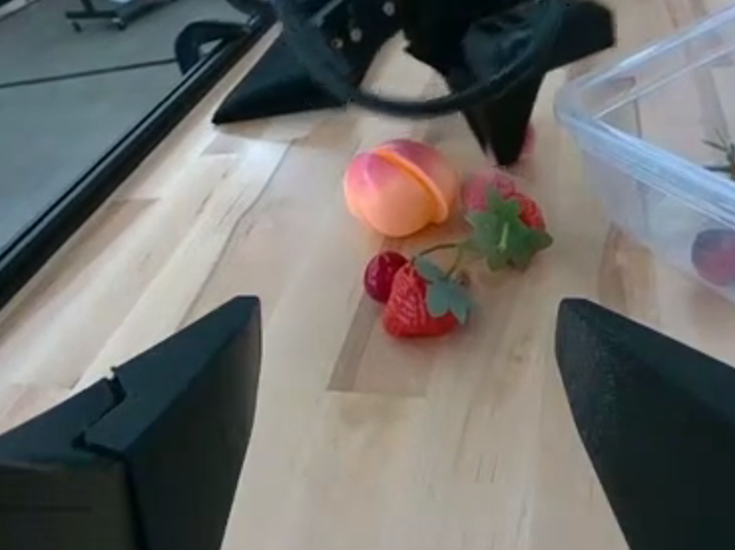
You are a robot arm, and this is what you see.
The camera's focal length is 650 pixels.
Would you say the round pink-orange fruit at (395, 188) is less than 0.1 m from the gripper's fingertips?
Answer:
No
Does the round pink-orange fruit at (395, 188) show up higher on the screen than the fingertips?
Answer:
Yes
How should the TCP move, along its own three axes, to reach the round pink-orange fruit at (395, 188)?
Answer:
0.011 m right, 0.047 m down, 0.221 m forward
